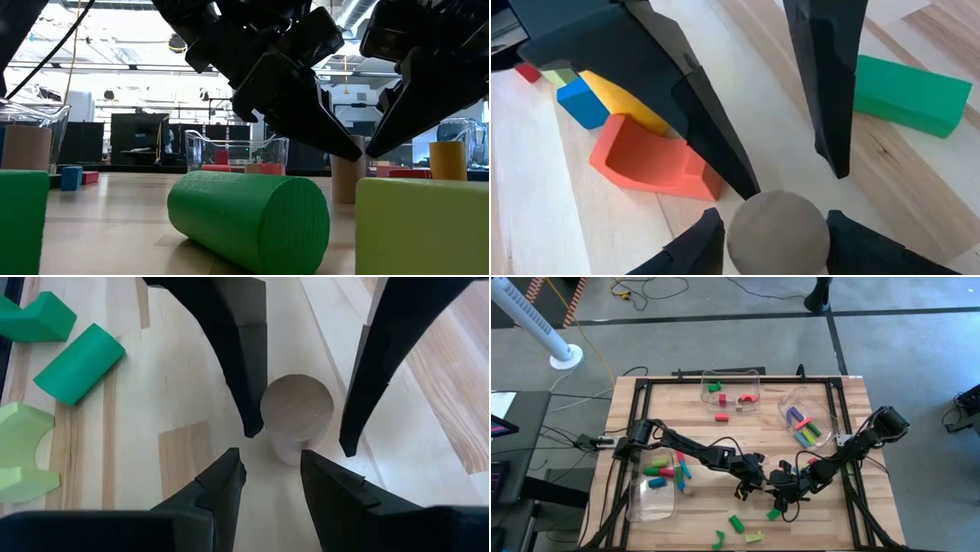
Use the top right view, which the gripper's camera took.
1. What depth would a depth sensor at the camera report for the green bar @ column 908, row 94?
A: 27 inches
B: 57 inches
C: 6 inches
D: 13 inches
C
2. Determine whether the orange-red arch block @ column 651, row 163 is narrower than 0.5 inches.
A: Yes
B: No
B
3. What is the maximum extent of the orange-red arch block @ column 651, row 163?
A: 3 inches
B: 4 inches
A
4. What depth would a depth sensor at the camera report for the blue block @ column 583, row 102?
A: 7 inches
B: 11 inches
A
